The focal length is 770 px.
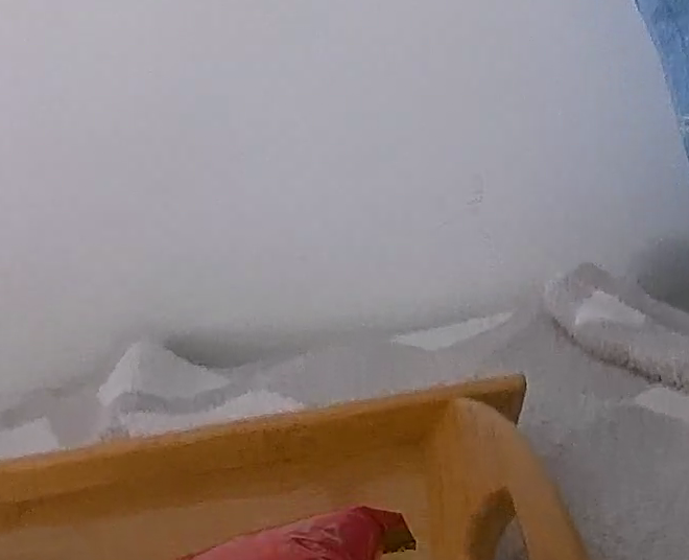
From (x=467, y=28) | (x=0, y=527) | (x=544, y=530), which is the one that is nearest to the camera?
(x=544, y=530)

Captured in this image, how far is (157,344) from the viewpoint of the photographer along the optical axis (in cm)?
50.1

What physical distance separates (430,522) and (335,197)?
10.50 inches

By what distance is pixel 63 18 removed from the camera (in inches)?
17.26

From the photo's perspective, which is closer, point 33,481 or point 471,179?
point 33,481

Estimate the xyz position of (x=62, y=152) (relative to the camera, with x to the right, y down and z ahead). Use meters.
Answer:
(-0.174, -0.085, 0.465)

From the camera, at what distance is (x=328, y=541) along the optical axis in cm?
14.1

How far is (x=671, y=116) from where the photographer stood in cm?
43.5

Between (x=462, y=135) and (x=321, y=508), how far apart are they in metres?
0.267

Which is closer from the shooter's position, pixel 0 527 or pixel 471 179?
pixel 0 527

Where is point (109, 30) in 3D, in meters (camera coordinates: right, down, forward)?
(-0.136, -0.154, 0.441)

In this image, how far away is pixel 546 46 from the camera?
1.417ft

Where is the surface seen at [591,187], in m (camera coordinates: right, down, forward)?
(0.150, -0.059, 0.457)

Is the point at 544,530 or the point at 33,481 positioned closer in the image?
the point at 544,530

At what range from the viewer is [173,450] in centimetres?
28.8

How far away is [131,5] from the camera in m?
0.436

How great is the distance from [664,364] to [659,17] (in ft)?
0.576

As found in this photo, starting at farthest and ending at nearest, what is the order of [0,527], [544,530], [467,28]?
[467,28], [0,527], [544,530]

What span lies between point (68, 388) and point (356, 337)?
19.8cm

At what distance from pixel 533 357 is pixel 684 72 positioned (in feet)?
0.546

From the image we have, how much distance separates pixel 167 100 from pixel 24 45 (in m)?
0.099

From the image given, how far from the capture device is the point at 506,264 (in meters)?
0.476

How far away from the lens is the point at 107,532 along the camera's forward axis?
0.859 ft
